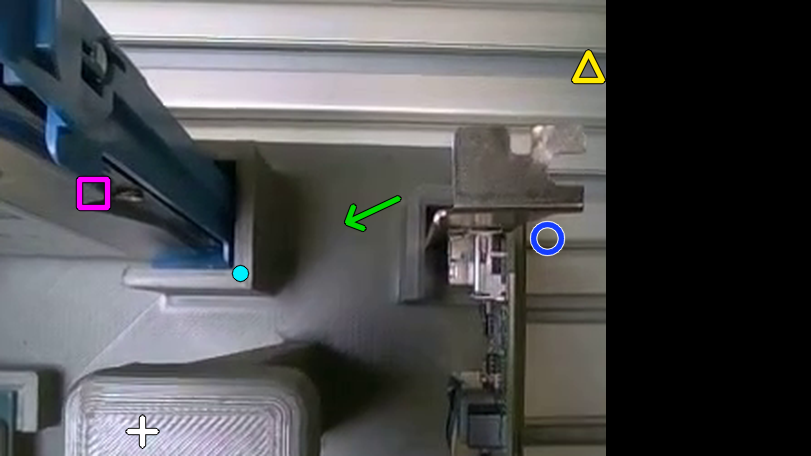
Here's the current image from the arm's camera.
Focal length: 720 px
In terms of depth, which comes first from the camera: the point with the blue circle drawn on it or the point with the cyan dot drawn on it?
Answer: the point with the cyan dot drawn on it
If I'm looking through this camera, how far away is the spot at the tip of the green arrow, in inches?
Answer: 8.9 inches
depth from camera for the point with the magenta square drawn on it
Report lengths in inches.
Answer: 5.1 inches
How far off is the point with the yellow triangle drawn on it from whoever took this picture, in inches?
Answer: 9.1 inches
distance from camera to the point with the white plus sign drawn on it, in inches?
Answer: 3.2 inches
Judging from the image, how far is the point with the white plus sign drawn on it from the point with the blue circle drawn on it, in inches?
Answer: 6.9 inches
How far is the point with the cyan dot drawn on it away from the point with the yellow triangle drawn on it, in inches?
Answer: 5.3 inches
